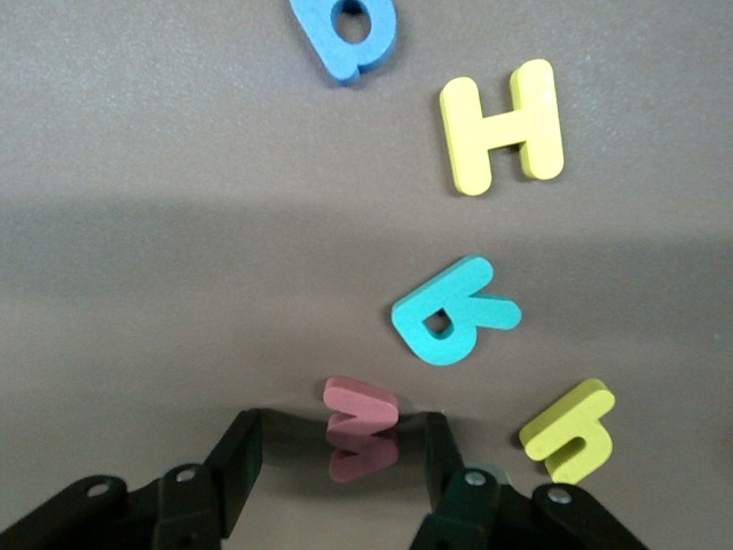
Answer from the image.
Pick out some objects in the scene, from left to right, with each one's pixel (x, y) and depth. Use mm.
- blue foam letter: [346, 62], 119 mm
- pink foam letter: [364, 410], 144 mm
- blue foam letter: [454, 291], 133 mm
- yellow foam letter: [534, 123], 121 mm
- yellow foam letter: [569, 435], 143 mm

